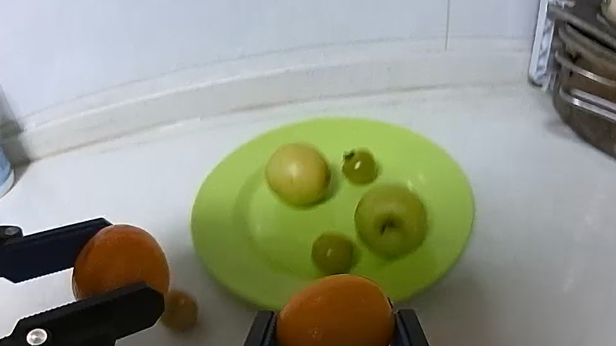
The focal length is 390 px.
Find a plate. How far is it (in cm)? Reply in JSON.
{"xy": [444, 172], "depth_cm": 32.1}
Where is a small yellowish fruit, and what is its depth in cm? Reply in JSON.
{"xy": [181, 310], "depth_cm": 23.5}
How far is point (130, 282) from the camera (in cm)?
12.4
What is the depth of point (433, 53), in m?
0.449
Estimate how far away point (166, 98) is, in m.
0.429
